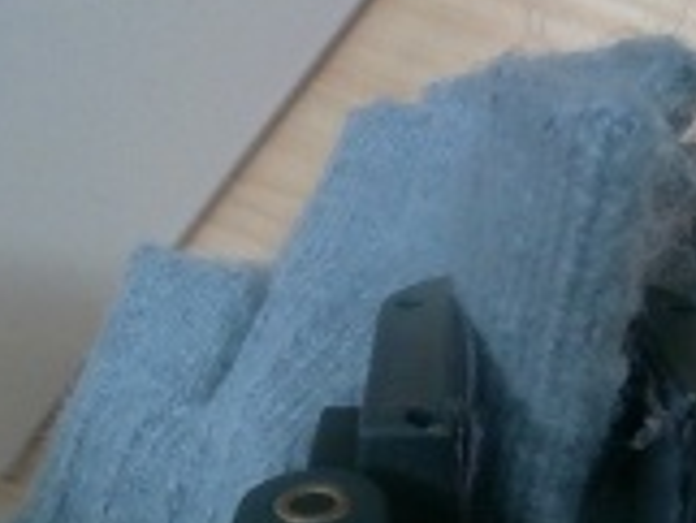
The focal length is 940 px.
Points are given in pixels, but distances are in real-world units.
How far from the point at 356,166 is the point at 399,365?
0.05m

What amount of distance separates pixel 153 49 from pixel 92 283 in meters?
0.06

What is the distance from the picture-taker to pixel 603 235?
88 mm

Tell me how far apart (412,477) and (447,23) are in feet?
0.70

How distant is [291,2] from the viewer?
10.46 inches

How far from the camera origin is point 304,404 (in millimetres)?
114

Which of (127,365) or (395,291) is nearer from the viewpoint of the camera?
(395,291)

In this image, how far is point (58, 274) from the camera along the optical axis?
24.3 cm

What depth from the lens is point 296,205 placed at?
26.0 cm

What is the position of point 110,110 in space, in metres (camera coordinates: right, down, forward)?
(-0.057, -0.036, 0.237)

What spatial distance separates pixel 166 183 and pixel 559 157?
179 mm

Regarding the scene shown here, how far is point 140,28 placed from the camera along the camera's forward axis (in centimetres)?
23.5

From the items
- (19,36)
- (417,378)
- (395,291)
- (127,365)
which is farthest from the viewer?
(19,36)

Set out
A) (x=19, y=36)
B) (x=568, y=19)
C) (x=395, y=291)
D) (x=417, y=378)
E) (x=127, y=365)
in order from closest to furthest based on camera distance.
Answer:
(x=417, y=378), (x=395, y=291), (x=127, y=365), (x=19, y=36), (x=568, y=19)

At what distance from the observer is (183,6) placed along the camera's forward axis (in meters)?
0.24

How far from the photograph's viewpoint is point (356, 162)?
130mm

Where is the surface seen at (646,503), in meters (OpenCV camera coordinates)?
(0.028, 0.022, 0.083)

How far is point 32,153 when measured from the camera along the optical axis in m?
0.23

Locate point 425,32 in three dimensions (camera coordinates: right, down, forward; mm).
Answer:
(23, -65, 272)

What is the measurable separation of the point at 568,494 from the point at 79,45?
0.18 m

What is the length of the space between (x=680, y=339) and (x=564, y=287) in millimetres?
13

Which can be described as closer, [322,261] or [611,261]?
[611,261]
